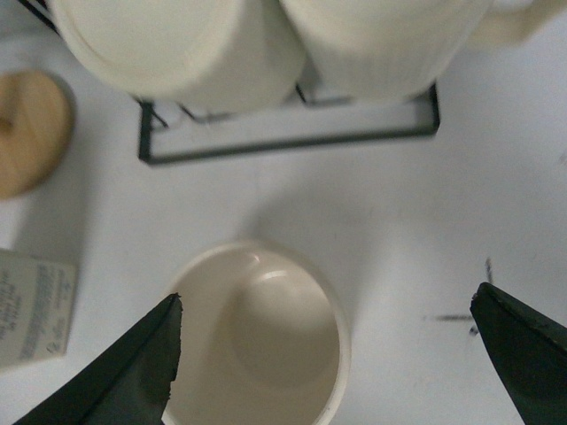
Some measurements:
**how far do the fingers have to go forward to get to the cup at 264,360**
~7.5 cm

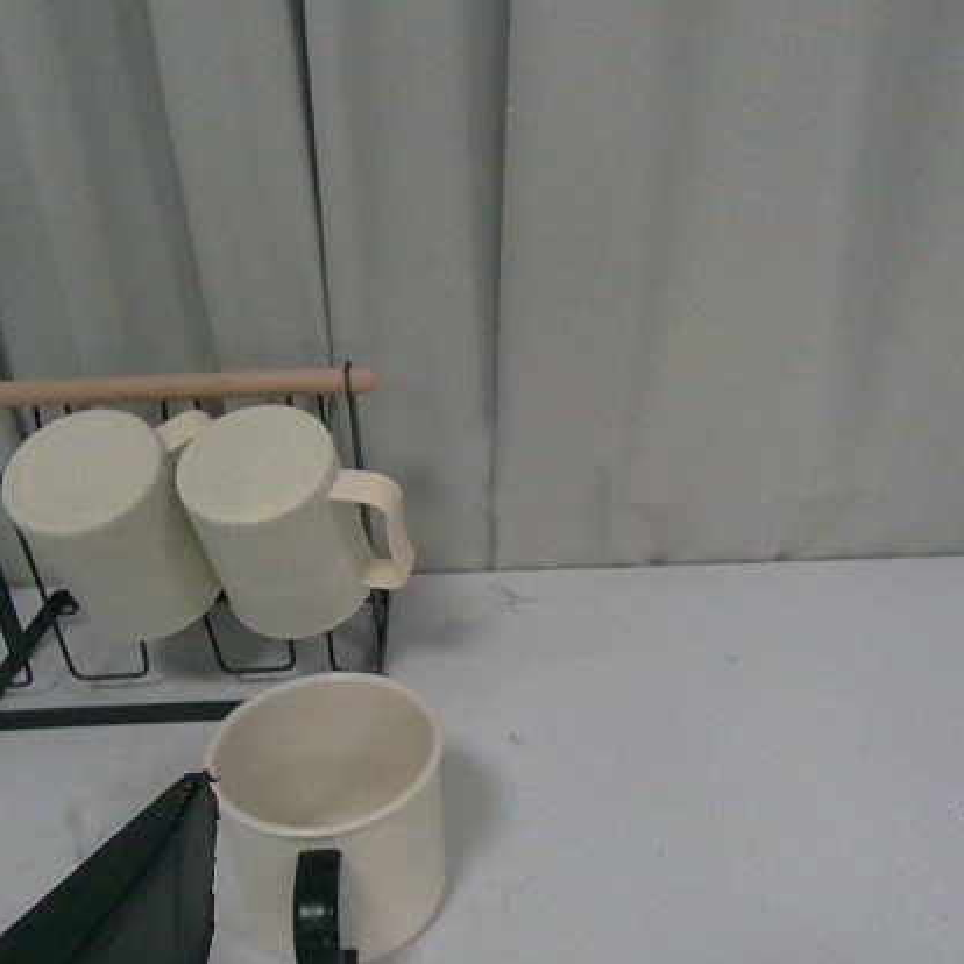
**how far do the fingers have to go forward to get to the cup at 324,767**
~25.5 cm

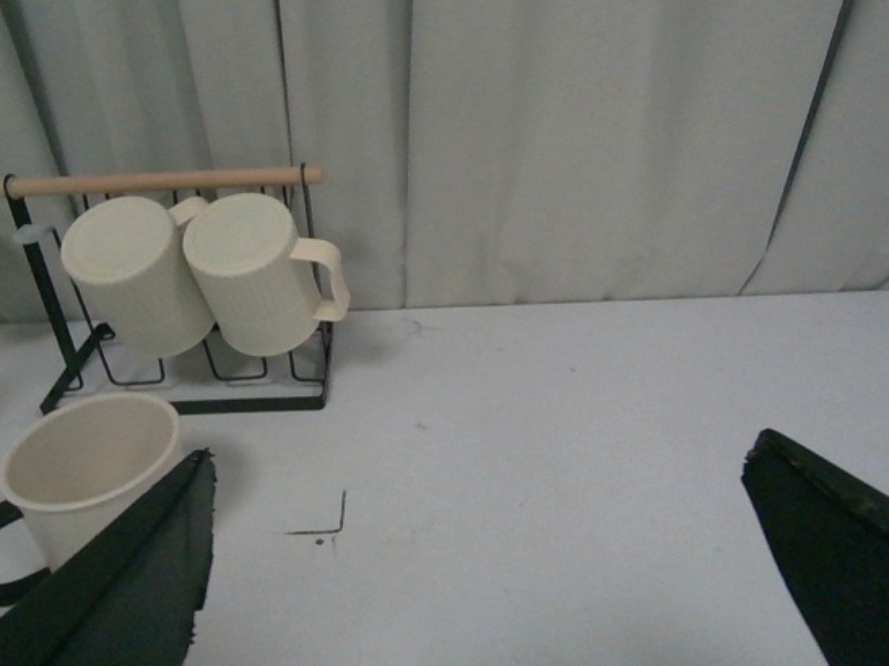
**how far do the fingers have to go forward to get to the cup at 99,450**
~23.1 cm

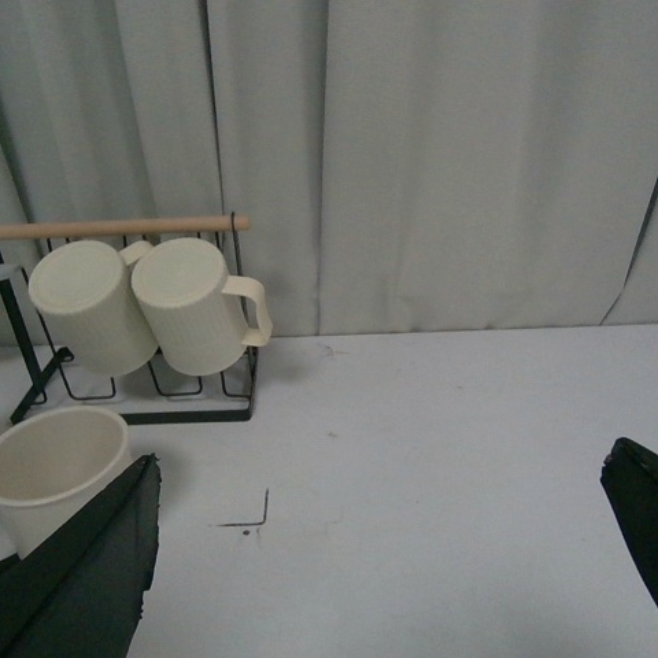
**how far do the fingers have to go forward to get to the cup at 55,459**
~22.9 cm

